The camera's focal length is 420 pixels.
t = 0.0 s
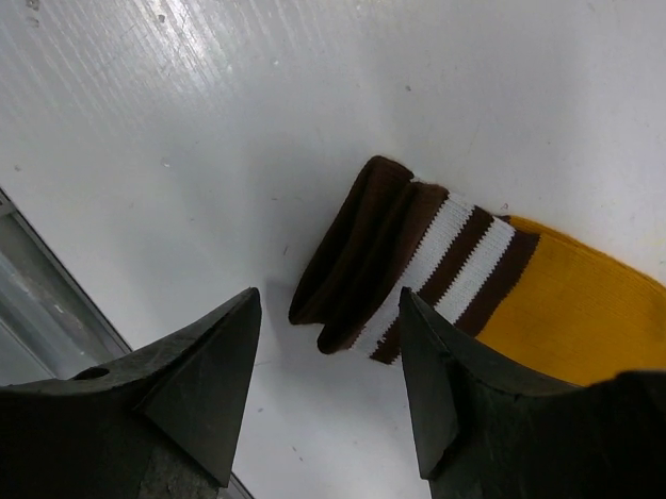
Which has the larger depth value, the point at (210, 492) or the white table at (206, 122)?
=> The white table at (206, 122) sits farther back.
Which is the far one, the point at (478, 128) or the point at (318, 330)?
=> The point at (318, 330), it's more distant.
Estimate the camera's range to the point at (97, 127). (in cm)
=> The depth is 13.5cm.
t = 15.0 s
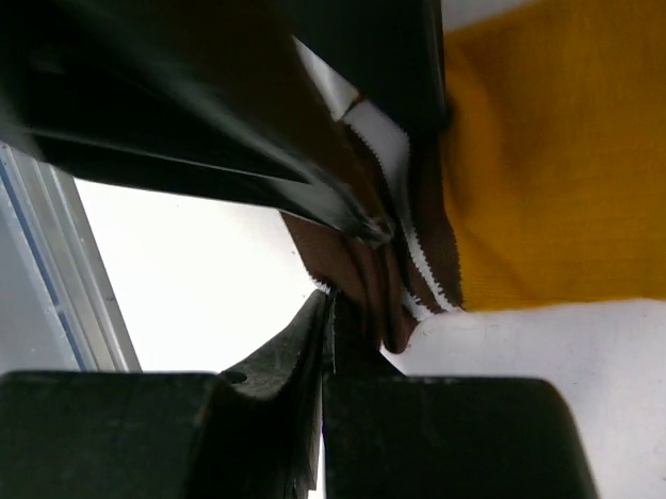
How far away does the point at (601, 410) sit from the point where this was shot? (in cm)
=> It's about 12.9cm away.
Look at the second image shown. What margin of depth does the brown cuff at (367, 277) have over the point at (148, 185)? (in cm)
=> I'd say 4.6cm.
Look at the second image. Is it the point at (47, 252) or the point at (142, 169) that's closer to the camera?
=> I'd say the point at (142, 169).
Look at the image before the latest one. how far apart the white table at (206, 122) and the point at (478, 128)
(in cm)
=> Estimated: 9.0cm.
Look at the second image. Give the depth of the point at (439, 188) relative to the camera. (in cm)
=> It's about 12.5cm away.
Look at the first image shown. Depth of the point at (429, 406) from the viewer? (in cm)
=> Estimated at 9.8cm.
